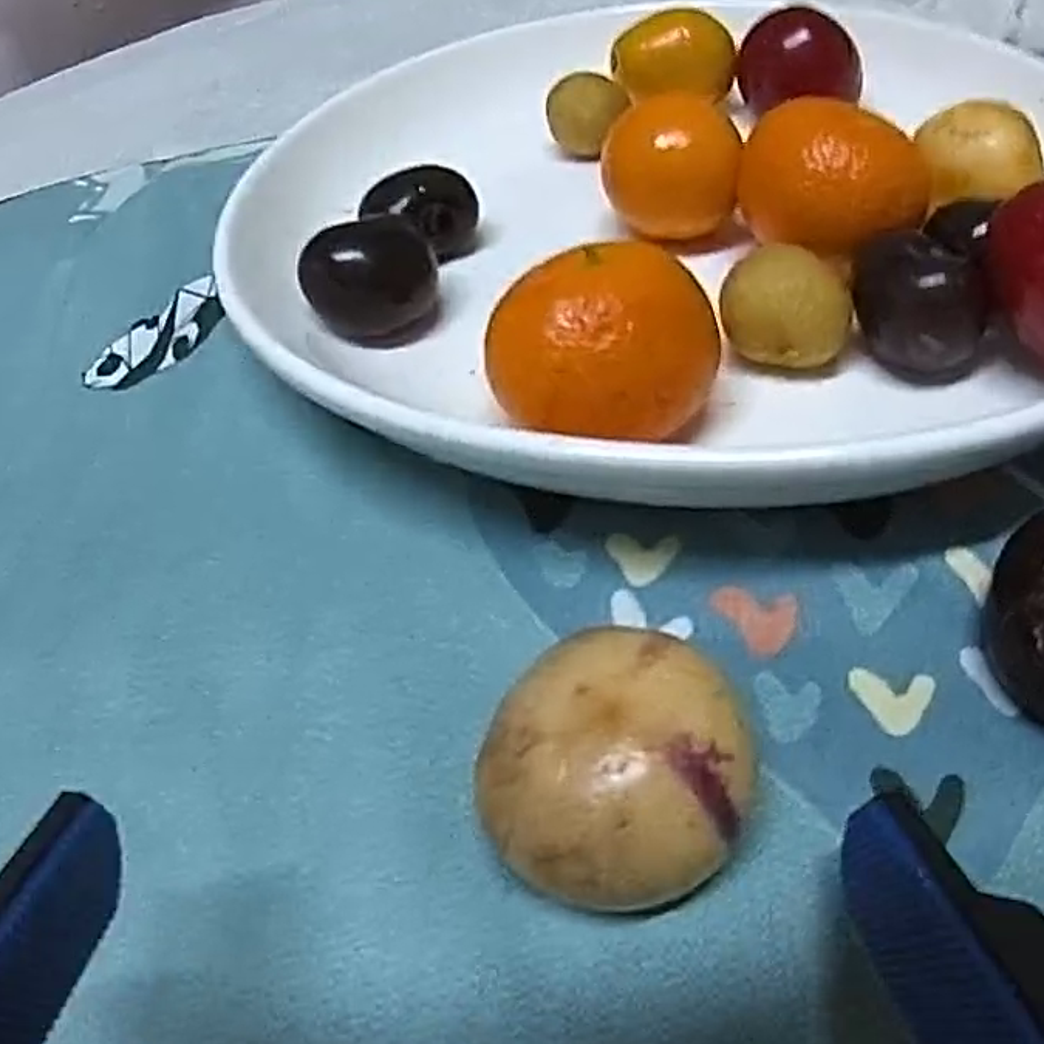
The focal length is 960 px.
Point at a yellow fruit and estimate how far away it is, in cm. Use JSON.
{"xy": [616, 772], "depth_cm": 11.7}
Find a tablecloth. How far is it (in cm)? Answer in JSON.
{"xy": [13, 559], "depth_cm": 20.7}
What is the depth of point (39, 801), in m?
0.16
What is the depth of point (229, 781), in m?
0.16
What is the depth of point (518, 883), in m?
0.14
